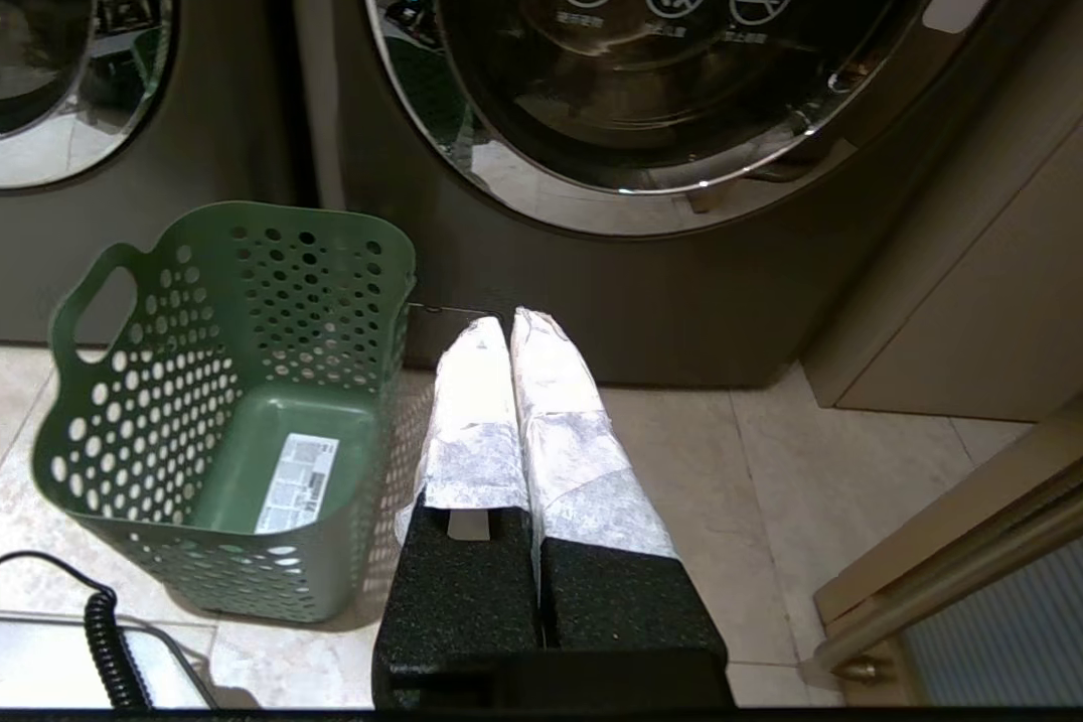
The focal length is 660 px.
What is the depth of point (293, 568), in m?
0.555
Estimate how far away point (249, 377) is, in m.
0.903
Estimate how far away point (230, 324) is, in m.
0.832
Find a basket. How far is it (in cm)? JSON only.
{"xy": [212, 441], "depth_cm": 82.9}
